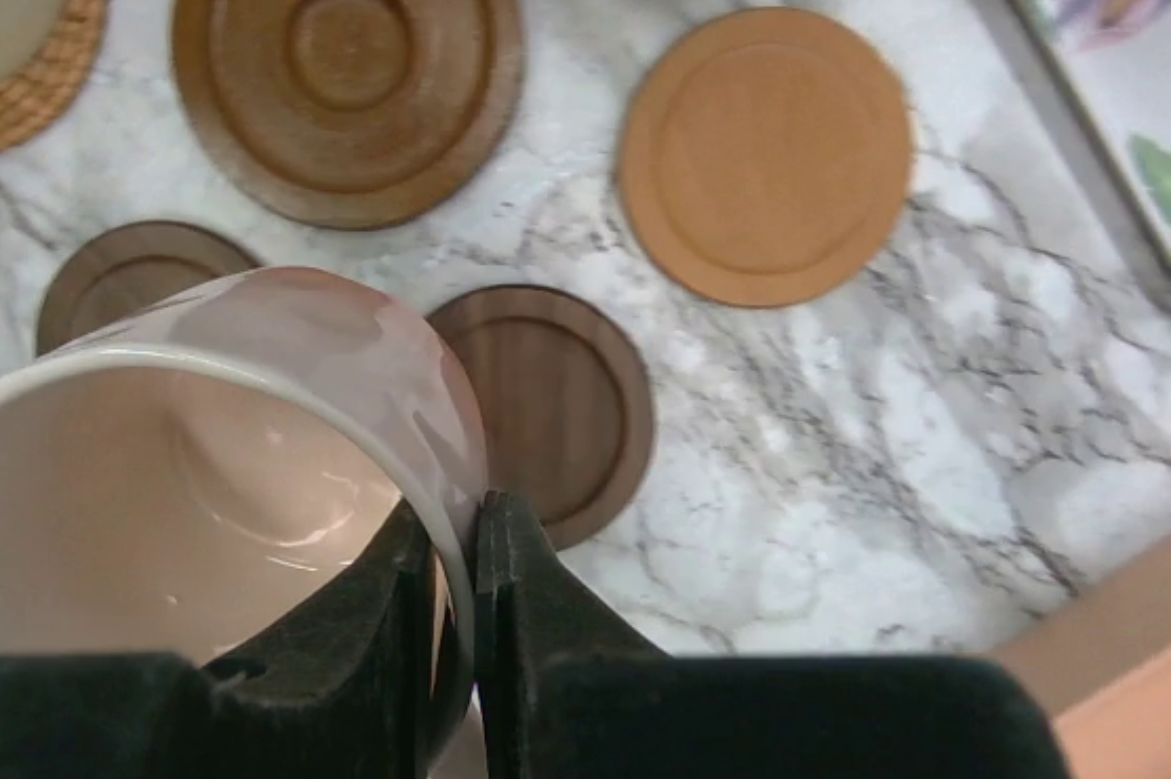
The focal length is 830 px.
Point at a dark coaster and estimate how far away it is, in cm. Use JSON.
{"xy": [554, 373], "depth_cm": 26.7}
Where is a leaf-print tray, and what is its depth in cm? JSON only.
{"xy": [1098, 9], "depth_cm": 24.4}
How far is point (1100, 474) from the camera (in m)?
0.269
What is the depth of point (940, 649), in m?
0.281
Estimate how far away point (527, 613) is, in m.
0.089
